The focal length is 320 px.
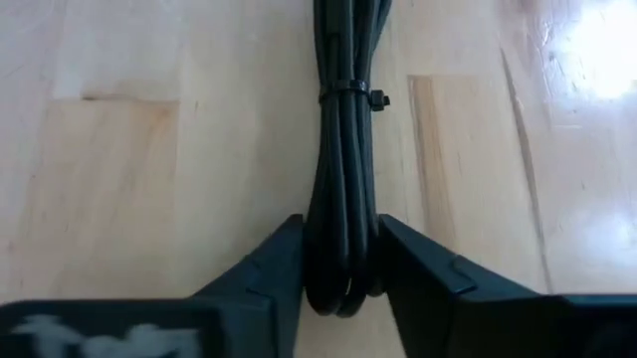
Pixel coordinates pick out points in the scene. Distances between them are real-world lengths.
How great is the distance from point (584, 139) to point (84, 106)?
0.185m

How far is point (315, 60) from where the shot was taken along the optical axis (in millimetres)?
121

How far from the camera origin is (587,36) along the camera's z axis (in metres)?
0.139

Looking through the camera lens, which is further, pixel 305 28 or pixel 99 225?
pixel 305 28

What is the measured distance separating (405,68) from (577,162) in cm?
7.6

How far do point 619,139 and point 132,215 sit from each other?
183mm

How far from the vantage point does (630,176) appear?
12.5cm

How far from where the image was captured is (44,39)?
0.110 m

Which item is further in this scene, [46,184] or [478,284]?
[46,184]

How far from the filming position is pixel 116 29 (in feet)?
0.375

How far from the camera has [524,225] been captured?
0.115 metres

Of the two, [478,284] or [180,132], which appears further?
[180,132]

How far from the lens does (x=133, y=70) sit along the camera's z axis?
0.111 meters

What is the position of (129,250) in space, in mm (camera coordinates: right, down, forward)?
(-57, 22, 98)

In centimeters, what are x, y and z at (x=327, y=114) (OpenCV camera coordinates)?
(0.3, -1.8, 9.3)

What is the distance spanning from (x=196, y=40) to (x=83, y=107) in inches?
1.75

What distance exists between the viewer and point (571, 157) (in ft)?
0.408

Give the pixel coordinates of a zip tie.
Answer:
(349, 86)
